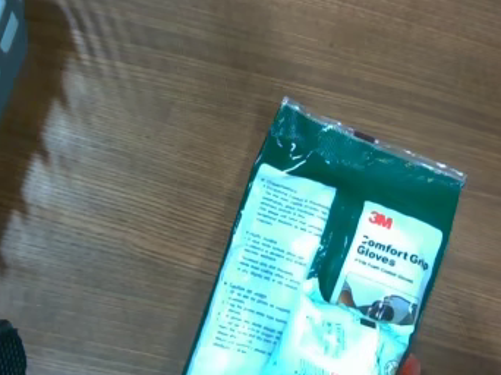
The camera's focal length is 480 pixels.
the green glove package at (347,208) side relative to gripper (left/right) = right
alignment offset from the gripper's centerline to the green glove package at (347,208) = 4.8 cm to the right, 7.9 cm down
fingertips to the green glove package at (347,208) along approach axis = 19.3 cm
